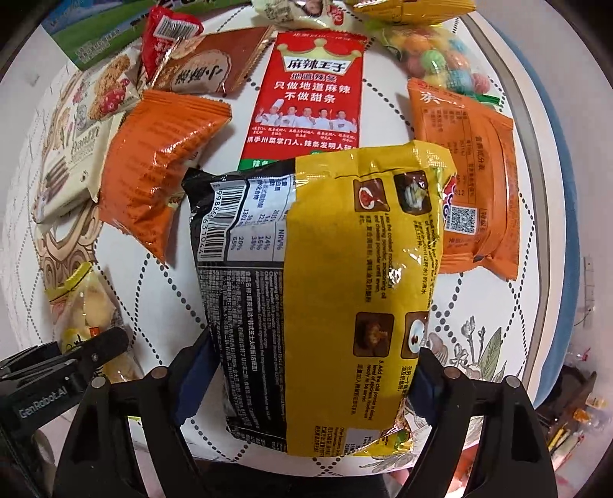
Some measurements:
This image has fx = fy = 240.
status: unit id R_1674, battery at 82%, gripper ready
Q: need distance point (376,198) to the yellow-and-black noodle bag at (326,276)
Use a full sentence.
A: Going straight from point (376,198) to the yellow-and-black noodle bag at (326,276) covers 3.5 centimeters.
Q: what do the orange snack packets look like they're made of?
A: shiny plastic film
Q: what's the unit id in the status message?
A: the unit id is R_1674.
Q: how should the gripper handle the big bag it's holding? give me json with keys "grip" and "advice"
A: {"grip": "gentle, from both sides", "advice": "squeeze only enough to hold it, since the soft packaging could burst or its contents could get crushed"}
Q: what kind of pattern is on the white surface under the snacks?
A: it has dark dotted lines crossing over it, plus some printed plant and flower drawings near one edge.
